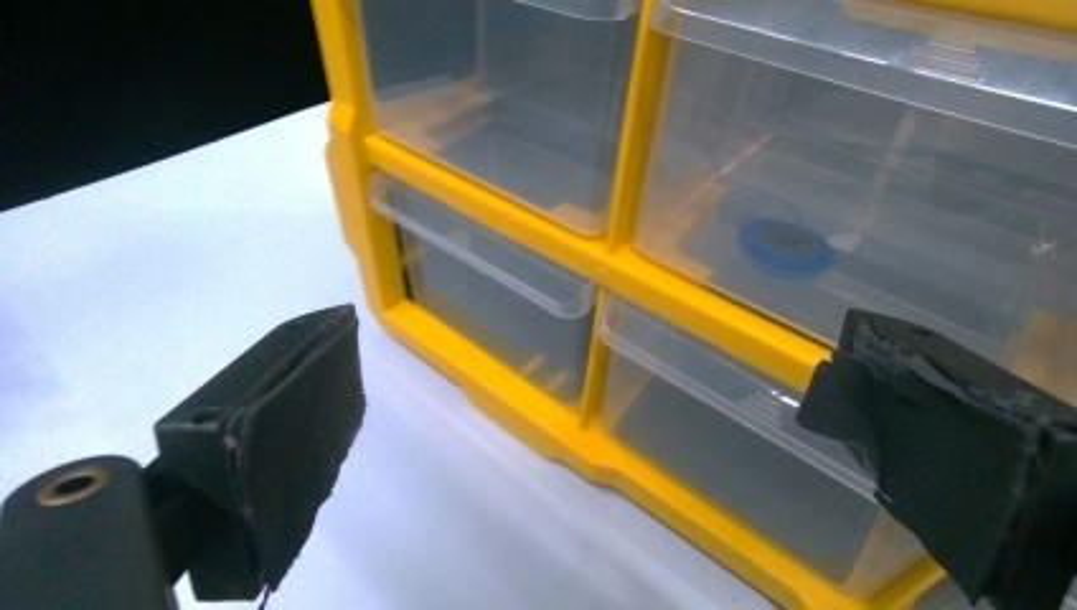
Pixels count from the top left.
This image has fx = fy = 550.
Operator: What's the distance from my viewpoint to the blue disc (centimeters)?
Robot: 13.9
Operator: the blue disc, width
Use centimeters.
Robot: 1.5
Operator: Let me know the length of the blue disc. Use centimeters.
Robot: 2.2
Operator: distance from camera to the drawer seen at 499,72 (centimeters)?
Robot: 16.9
